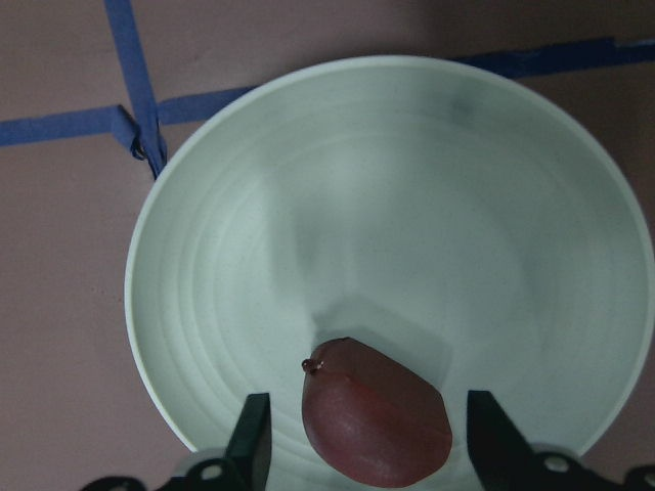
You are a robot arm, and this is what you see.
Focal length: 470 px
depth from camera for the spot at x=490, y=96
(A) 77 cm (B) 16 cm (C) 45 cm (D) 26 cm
B
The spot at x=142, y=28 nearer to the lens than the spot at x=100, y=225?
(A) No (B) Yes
B
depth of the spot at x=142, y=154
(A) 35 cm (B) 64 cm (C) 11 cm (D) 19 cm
D
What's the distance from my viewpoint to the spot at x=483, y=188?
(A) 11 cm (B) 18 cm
B
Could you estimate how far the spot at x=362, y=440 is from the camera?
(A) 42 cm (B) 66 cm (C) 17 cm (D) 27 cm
C
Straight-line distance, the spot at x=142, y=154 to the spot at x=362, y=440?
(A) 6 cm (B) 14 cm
B
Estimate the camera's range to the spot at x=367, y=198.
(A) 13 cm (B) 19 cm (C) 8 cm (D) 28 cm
B
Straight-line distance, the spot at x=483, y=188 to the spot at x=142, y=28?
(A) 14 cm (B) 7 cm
A
